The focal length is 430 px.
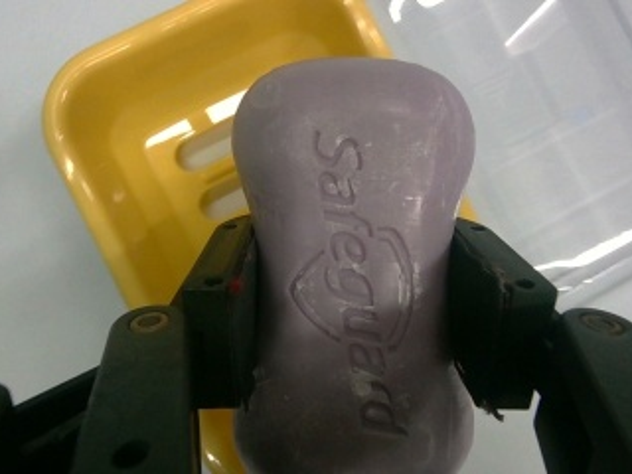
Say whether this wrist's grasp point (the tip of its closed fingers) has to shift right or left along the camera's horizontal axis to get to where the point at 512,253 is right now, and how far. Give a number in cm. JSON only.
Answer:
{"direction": "right", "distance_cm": 2.7}

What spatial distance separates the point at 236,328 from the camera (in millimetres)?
69

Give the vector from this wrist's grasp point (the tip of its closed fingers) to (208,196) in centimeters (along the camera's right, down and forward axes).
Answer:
(-4.4, -2.1, 2.7)

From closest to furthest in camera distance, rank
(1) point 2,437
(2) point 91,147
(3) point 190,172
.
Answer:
(1) point 2,437 < (2) point 91,147 < (3) point 190,172

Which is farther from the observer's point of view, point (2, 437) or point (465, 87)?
point (465, 87)

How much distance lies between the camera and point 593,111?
15.4 cm

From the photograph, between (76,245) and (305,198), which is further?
(76,245)

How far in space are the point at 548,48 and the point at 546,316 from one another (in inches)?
4.98

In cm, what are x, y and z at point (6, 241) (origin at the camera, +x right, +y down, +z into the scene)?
(-10.5, 0.2, 14.3)

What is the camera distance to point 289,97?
70 mm

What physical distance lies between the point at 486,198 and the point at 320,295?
0.104m

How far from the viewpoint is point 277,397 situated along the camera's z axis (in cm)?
7.2

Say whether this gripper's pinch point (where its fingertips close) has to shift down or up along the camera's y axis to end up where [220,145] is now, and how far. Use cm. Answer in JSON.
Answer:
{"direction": "up", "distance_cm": 3.8}

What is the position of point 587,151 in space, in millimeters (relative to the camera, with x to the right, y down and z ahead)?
(97, -31, 153)

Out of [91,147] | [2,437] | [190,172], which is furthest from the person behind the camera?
[190,172]

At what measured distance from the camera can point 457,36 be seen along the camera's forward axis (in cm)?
15.1

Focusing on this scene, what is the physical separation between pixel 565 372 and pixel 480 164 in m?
0.102

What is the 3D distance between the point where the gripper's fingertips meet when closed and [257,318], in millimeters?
40

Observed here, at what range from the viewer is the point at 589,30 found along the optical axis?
15.4cm

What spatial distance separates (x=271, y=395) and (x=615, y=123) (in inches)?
6.15

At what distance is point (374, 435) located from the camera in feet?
0.226

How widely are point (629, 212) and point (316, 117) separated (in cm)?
14.1

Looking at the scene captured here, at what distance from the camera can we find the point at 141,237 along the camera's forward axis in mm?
126

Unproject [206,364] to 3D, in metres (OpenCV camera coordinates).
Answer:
(-0.018, 0.021, 0.070)

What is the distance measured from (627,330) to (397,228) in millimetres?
38

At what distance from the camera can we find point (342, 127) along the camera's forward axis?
67mm

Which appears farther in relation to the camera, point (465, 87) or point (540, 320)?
point (465, 87)
